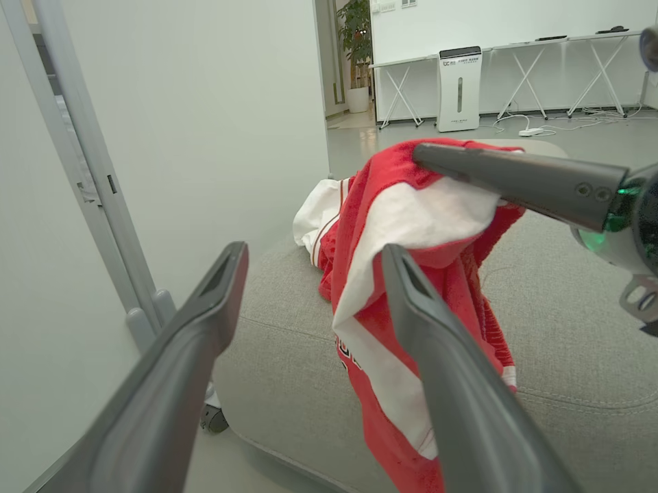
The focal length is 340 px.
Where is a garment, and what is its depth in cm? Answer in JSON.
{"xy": [400, 204], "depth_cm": 14.5}
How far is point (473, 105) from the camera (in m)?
2.995
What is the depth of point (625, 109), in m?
2.722
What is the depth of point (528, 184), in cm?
13.4
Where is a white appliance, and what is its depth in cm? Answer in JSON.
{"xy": [458, 60], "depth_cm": 286.4}
